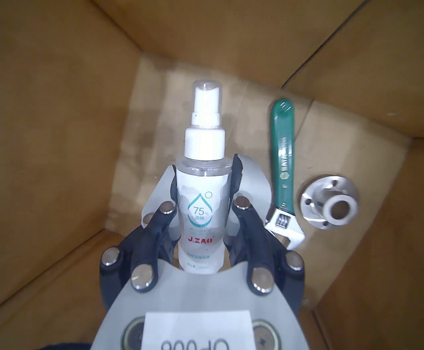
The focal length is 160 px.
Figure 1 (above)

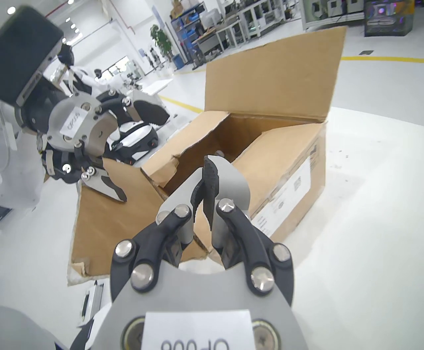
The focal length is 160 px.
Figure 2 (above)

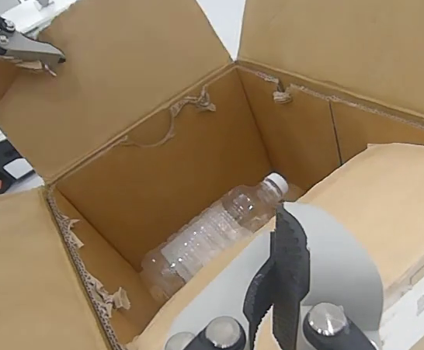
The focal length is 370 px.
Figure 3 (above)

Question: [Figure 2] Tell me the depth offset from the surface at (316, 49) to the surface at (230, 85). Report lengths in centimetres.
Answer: 16.9 cm, approximately.

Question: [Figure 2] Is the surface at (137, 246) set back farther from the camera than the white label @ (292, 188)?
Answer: no

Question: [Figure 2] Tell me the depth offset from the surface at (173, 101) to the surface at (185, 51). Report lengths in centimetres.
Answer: The surface at (185, 51) is 160.2 cm farther back.

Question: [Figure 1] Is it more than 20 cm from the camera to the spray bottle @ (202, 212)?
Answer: no

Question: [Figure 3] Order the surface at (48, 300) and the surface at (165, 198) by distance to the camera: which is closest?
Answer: Pretty sure it's the surface at (48, 300).

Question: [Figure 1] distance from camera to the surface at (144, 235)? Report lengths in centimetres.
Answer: The depth is 7.3 cm.

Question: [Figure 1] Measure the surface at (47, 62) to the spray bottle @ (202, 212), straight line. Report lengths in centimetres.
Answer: Close to 13.1 cm.

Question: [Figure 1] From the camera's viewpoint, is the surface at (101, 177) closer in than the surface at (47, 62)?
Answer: no

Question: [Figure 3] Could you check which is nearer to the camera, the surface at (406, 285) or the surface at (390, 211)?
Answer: Should be the surface at (406, 285).

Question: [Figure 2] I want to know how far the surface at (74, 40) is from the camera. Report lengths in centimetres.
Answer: That's 477.9 cm.

